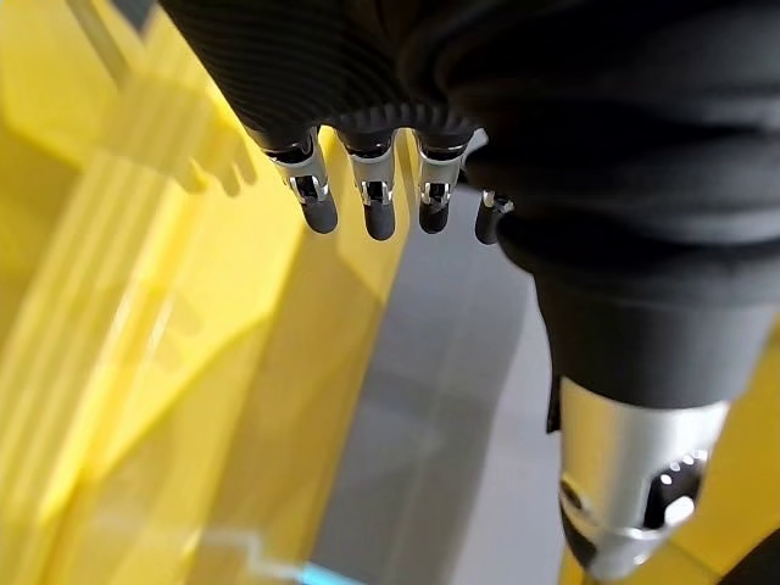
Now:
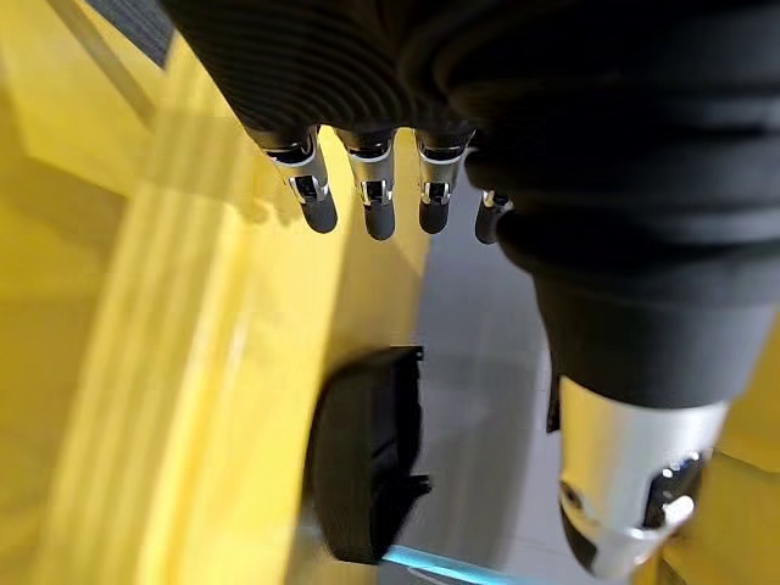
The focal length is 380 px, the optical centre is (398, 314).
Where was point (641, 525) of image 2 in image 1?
on the gripper
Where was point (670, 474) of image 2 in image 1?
on the gripper
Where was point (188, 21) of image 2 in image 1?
on the gripper
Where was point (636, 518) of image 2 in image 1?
on the gripper
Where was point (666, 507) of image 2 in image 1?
on the gripper
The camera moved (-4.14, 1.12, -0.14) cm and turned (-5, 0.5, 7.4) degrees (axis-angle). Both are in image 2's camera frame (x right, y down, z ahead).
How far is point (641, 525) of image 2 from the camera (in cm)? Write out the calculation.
Match in image 1: it moves with the camera, so can't triangulate
Estimated depth ≈ 6.6 cm
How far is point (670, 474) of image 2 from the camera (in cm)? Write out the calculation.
Match in image 1: it moves with the camera, so can't triangulate
Estimated depth ≈ 6.0 cm
